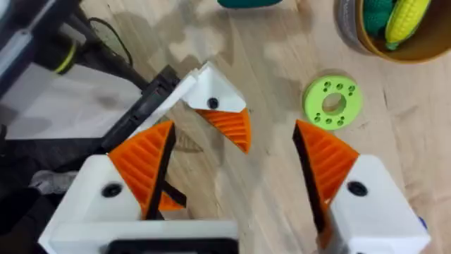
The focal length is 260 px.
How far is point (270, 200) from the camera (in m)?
0.48
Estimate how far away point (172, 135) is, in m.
0.17
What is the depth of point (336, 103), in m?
0.41
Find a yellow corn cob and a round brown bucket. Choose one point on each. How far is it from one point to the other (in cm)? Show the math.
Yellow corn cob: pixel (409, 10), depth ≈ 30.4 cm
Round brown bucket: pixel (428, 44), depth ≈ 31.4 cm
Gap in the image plane ≈ 4.8 cm
Depth gap = 31.4 − 30.4 = 1.0 cm
Distance = √(gap in the image plane² + depth gap²) = √(4.8² + 1.0²) = 4.9 cm
